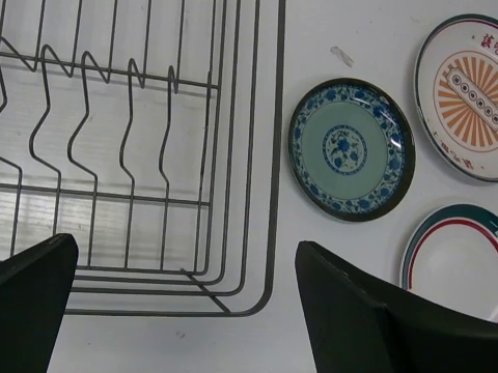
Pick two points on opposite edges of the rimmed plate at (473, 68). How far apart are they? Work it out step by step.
Actual size ≈ 19.0 cm
Edges: (473, 15), (473, 176)
Size in the image = 176 − 15 = 161 px
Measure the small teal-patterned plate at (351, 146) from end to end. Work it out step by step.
Actual size ≈ 14.9 cm
Edges: (351, 79), (351, 221)
Size in the image = 221 − 79 = 142 px
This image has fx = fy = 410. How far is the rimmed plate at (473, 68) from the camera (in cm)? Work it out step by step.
Distance from the camera = focal length × actual size ÷ size in the image = 410 × 19.0 ÷ 161 = 48.4 cm
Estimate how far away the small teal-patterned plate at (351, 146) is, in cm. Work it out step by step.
Distance from the camera = focal length × actual size ÷ size in the image = 410 × 14.9 ÷ 142 = 43.0 cm
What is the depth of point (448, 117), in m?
0.469
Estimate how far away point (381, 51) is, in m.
0.458
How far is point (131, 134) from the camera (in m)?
0.376
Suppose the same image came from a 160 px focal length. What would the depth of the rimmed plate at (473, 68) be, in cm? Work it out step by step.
Distance from the camera = focal length × actual size ÷ size in the image = 160 × 19.0 ÷ 161 = 18.9 cm
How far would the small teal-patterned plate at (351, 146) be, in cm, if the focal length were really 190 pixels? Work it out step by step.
Distance from the camera = focal length × actual size ÷ size in the image = 190 × 14.9 ÷ 142 = 19.9 cm
